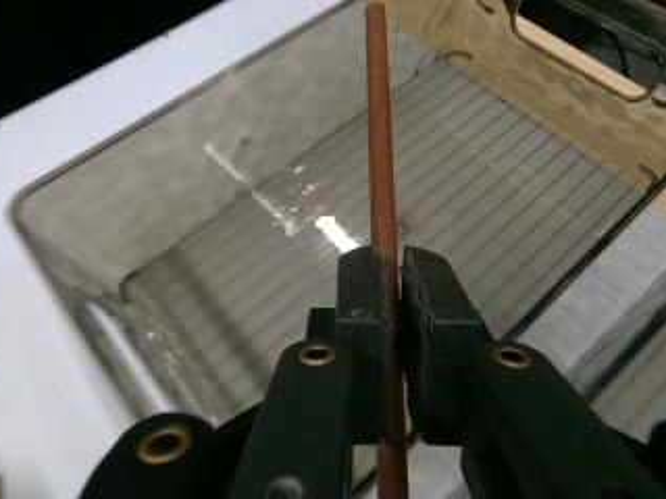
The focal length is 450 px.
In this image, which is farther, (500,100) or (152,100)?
(152,100)

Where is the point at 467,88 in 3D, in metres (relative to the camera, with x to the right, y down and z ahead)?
(0.082, -0.099, 0.275)

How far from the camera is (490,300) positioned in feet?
0.697

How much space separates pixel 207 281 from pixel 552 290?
0.167 meters

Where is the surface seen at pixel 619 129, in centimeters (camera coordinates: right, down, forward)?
(15.3, -6.4, 23.8)

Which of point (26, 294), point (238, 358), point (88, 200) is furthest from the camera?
point (26, 294)

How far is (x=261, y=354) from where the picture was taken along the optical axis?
209mm

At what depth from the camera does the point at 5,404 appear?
0.684 feet

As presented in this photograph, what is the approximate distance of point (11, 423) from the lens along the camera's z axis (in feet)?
0.670

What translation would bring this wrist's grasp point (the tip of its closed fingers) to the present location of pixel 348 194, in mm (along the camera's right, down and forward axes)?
(-3, -36, 133)

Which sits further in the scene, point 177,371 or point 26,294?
point 26,294

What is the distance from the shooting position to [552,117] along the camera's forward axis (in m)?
0.258

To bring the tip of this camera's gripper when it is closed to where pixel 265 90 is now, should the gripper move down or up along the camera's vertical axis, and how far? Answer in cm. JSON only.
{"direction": "up", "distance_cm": 8.1}

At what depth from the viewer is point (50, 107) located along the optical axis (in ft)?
0.969

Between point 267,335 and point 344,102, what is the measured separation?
5.36 inches

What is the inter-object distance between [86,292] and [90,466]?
80 millimetres

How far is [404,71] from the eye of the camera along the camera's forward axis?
0.901 feet

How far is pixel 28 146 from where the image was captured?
281 mm

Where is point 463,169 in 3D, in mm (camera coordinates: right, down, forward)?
(72, -44, 248)

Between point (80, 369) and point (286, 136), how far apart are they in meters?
0.152

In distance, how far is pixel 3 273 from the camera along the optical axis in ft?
0.789

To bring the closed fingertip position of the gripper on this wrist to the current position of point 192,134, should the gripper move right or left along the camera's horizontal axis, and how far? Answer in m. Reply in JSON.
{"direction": "left", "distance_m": 0.073}

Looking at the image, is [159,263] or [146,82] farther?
[146,82]

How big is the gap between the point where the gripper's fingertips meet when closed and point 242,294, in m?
0.125

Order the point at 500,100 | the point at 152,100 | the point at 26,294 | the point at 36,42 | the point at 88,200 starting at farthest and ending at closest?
the point at 36,42 → the point at 152,100 → the point at 500,100 → the point at 26,294 → the point at 88,200

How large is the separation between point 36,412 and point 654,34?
326mm

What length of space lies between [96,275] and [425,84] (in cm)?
21.3
